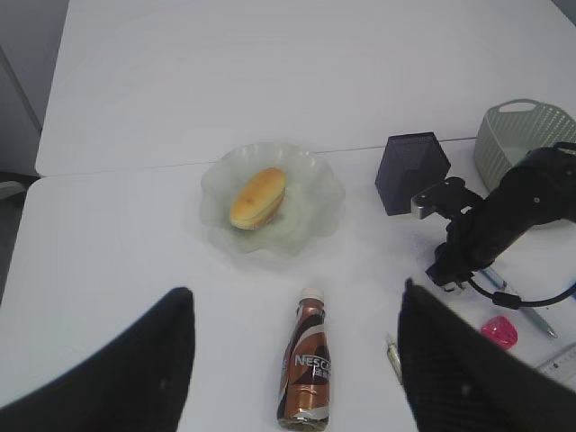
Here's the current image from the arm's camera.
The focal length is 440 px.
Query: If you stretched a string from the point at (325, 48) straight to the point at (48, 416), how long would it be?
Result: Approximately 99 cm.
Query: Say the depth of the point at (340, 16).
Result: Approximately 106 cm.
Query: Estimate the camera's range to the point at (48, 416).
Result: Approximately 6 cm.
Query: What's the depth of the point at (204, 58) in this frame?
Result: Approximately 93 cm.
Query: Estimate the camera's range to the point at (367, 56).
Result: Approximately 96 cm.
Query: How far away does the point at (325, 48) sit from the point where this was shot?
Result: Approximately 98 cm.
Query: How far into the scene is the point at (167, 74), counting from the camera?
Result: Approximately 90 cm.
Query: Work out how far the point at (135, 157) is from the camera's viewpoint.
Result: Approximately 76 cm.
